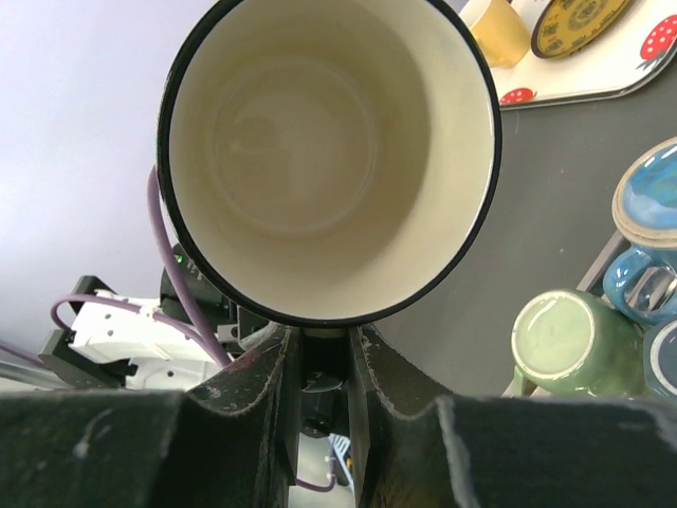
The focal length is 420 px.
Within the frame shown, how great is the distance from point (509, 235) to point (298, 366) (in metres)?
0.49

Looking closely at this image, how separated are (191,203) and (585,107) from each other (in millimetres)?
545

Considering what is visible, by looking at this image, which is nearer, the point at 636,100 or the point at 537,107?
the point at 636,100

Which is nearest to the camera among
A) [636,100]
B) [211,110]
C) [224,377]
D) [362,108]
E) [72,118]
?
[224,377]

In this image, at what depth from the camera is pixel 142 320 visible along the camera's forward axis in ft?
1.30

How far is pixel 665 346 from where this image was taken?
0.757ft

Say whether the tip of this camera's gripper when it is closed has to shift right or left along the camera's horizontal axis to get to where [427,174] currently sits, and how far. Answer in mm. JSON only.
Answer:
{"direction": "right", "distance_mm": 34}

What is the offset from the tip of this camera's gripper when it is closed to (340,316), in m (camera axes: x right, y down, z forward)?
(0.004, -0.003, -0.028)

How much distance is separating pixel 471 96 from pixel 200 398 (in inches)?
4.18

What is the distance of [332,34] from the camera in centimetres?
12.4

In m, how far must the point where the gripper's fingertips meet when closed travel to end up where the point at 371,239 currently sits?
0.03

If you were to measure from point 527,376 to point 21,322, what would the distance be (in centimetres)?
80.6

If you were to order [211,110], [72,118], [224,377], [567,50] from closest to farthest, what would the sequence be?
1. [224,377]
2. [211,110]
3. [567,50]
4. [72,118]

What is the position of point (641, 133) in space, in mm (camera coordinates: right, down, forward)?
(312, -127, 422)

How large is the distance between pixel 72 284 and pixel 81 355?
1.225 feet

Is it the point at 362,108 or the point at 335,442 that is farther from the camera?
the point at 335,442

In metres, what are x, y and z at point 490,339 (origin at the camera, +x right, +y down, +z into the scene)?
(0.179, 0.096, 0.486)

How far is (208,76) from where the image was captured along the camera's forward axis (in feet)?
0.36

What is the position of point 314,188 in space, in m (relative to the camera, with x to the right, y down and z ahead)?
(-0.009, -0.026, 0.156)

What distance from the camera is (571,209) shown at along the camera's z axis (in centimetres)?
46.0

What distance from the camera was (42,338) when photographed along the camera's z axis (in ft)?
2.39

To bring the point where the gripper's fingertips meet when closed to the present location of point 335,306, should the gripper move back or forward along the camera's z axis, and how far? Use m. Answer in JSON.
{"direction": "back", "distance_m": 0.022}

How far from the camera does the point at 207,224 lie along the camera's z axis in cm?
12.0

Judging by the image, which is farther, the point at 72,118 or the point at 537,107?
the point at 72,118

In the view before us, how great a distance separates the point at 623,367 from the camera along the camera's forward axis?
292mm

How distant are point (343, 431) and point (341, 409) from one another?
0.03 m

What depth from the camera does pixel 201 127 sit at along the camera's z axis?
12.0 cm
